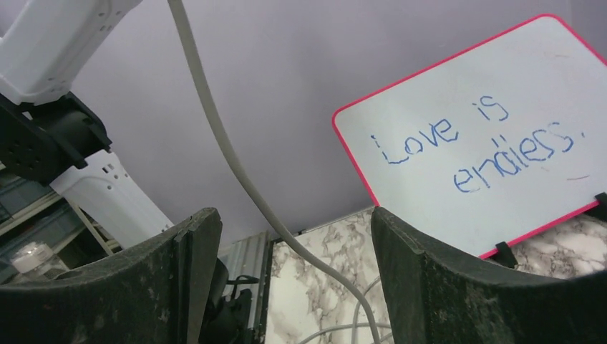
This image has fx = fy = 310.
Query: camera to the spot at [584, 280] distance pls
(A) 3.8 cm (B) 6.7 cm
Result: (A)
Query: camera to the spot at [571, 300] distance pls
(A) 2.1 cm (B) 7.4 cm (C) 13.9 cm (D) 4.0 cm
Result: (D)
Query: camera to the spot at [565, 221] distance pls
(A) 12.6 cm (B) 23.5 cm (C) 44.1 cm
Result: (C)
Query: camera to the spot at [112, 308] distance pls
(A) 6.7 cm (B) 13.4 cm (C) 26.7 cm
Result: (A)
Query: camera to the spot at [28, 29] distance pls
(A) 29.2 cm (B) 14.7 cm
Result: (A)
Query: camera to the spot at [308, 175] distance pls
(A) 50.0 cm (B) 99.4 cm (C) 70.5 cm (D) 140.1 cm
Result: (C)
